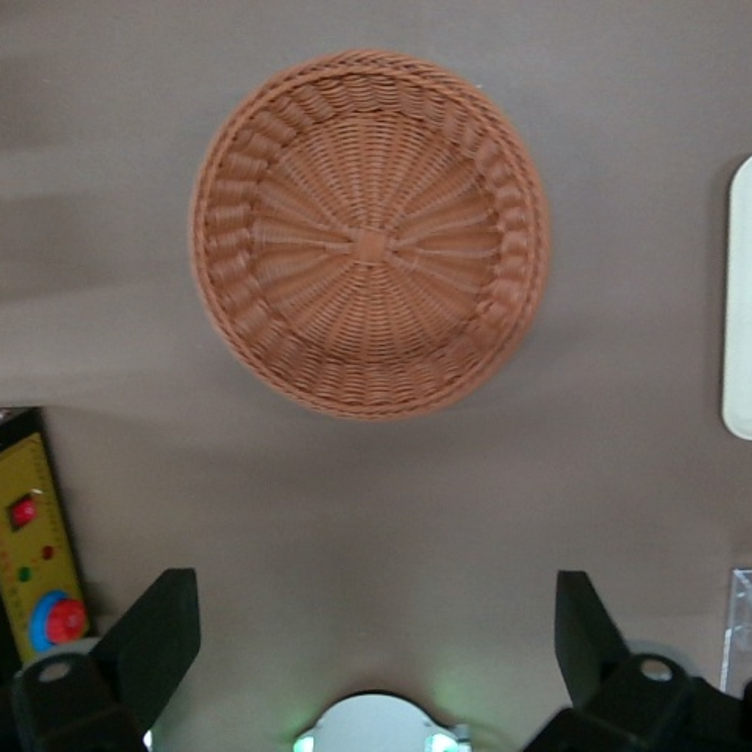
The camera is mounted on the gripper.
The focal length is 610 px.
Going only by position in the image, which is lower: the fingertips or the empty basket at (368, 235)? the fingertips
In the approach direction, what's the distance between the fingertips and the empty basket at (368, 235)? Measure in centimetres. 39.8
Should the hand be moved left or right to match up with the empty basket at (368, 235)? left
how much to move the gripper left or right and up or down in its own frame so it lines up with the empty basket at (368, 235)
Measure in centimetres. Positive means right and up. (-3.7, 11.9)
